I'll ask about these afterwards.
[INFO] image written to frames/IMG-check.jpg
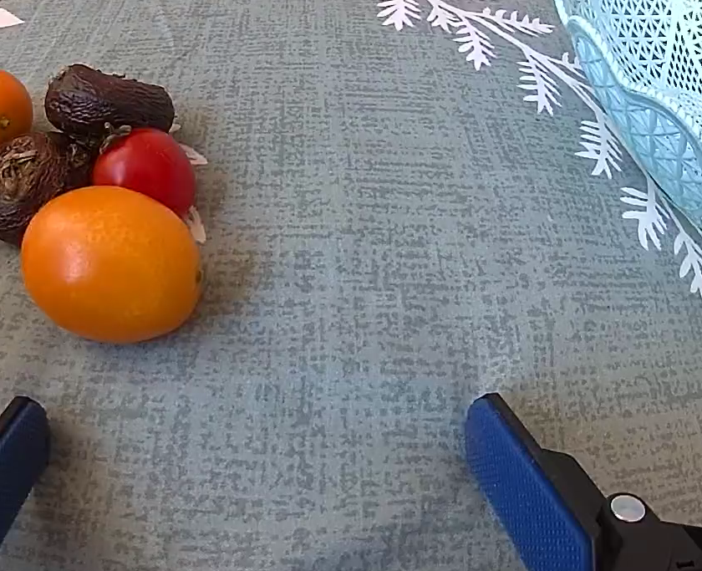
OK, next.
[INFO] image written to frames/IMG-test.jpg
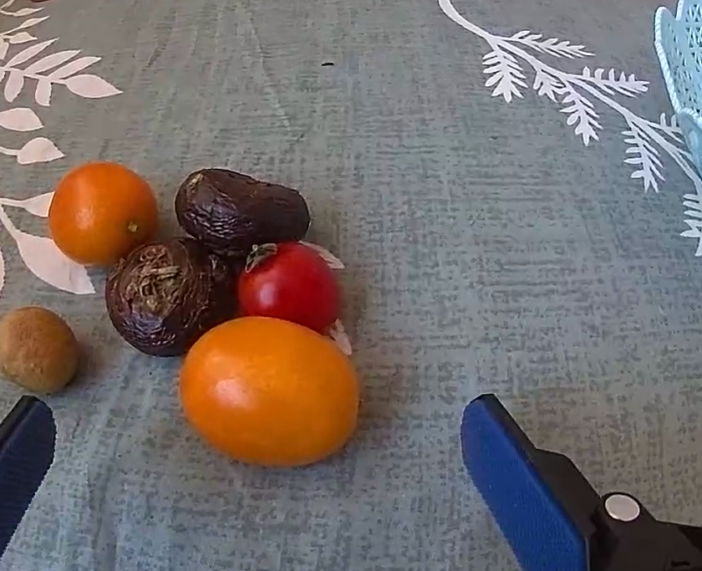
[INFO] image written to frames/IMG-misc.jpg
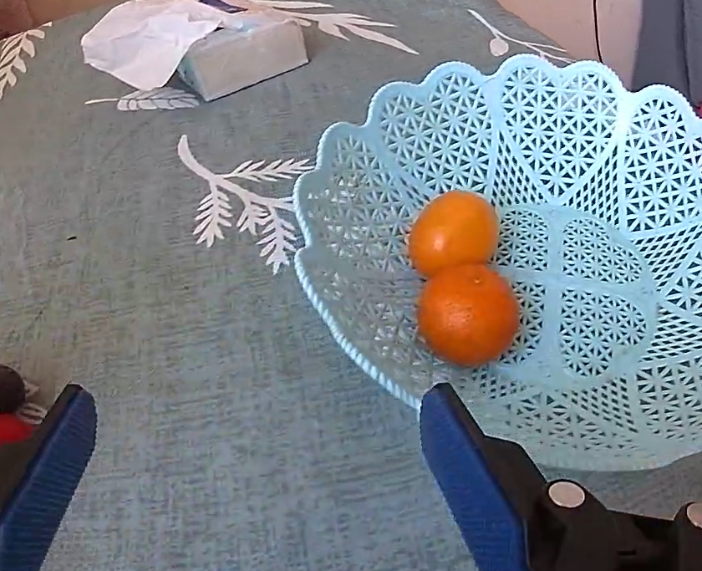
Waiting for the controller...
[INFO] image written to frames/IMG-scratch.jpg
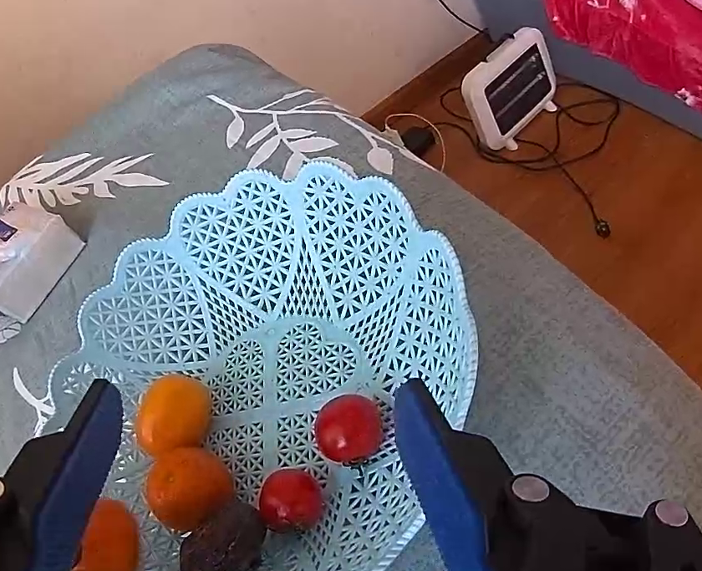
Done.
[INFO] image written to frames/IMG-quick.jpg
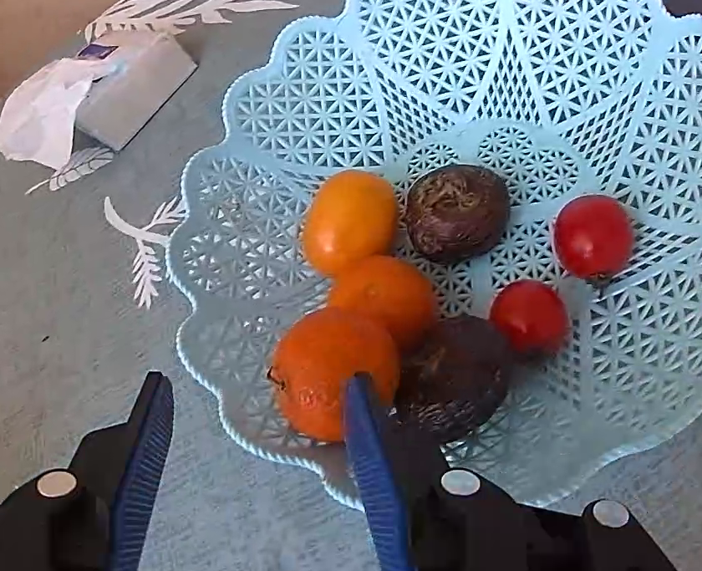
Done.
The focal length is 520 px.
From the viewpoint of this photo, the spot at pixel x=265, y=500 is 18cm away.
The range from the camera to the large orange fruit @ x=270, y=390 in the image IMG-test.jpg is 11cm.
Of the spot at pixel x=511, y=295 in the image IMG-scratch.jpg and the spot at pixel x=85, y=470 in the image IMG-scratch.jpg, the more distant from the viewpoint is the spot at pixel x=511, y=295 in the image IMG-scratch.jpg.
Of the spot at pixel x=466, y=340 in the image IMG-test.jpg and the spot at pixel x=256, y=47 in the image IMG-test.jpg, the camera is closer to the spot at pixel x=466, y=340 in the image IMG-test.jpg.
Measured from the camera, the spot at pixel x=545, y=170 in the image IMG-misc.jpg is 26cm away.
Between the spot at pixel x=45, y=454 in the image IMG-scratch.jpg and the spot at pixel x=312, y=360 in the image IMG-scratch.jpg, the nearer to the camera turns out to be the spot at pixel x=45, y=454 in the image IMG-scratch.jpg.
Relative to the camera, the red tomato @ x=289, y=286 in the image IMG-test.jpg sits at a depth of 14cm.
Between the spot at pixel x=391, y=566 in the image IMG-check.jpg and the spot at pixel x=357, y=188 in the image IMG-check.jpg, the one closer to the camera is the spot at pixel x=391, y=566 in the image IMG-check.jpg.
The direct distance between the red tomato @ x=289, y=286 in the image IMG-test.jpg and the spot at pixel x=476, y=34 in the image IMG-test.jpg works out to 19cm.
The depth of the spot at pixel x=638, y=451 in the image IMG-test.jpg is 13cm.
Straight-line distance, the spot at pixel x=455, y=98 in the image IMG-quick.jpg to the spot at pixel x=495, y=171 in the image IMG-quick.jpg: 4cm.
